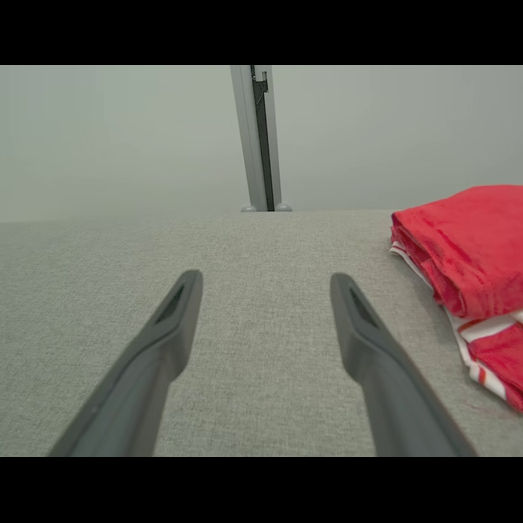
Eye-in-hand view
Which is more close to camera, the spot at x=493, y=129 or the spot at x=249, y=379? The spot at x=249, y=379
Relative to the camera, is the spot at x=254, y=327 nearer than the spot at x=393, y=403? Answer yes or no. No
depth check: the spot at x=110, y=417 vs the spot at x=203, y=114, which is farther The spot at x=203, y=114
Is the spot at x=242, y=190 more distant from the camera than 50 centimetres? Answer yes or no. Yes
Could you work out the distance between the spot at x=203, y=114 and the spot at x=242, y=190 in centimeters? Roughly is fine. Approximately 17 centimetres
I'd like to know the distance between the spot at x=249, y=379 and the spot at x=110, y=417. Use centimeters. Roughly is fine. Approximately 14 centimetres
